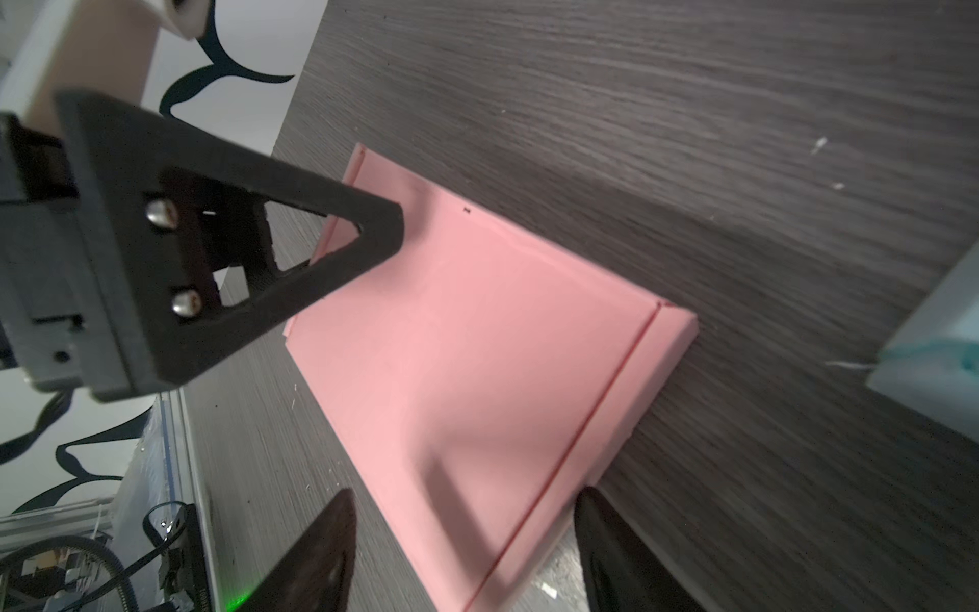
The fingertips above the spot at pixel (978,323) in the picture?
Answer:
No.
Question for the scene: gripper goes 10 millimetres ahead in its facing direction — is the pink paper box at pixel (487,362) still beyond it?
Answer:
Yes.
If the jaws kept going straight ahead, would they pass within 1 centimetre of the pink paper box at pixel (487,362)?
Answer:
No.
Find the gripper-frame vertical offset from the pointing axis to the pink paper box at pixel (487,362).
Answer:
Up 28 millimetres.
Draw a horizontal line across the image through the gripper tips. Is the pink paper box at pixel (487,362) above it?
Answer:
Yes.
